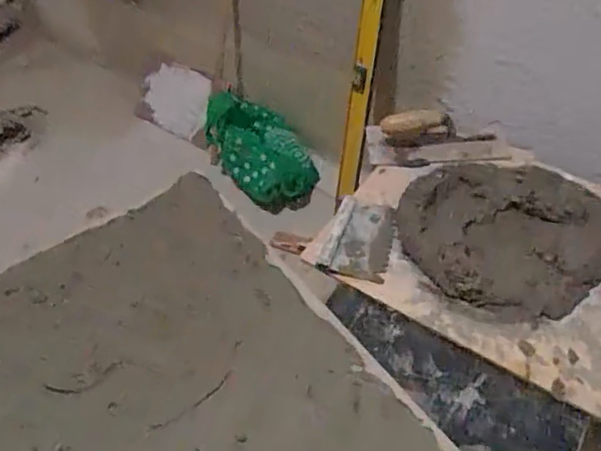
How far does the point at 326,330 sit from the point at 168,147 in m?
1.379

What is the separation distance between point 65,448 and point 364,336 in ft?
1.479

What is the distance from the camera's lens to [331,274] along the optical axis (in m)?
0.968

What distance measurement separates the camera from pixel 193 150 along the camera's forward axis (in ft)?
6.710

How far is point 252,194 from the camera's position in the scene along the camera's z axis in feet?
5.810

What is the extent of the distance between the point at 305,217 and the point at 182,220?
76.7 cm

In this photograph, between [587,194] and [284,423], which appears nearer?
[284,423]

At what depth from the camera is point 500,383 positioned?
83.4 centimetres

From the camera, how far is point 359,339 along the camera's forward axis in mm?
896

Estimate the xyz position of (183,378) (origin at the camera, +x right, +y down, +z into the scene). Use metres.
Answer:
(-0.177, 0.232, 0.888)

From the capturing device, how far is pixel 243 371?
875mm

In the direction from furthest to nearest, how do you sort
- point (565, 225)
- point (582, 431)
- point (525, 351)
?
point (565, 225), point (525, 351), point (582, 431)

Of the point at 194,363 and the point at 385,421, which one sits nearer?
the point at 385,421

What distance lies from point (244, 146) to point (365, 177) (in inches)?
26.62

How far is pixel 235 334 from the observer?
92.4cm

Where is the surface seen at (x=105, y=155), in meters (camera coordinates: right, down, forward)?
(-0.694, -0.249, 2.099)

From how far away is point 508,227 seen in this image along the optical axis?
3.272ft

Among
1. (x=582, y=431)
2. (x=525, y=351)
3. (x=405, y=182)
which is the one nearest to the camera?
(x=582, y=431)

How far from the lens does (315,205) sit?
1819 millimetres

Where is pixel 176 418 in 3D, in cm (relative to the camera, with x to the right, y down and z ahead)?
(-17.6, 27.6, 83.6)

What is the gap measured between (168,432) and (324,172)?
1100mm

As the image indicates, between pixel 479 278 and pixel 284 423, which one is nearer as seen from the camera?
pixel 284 423
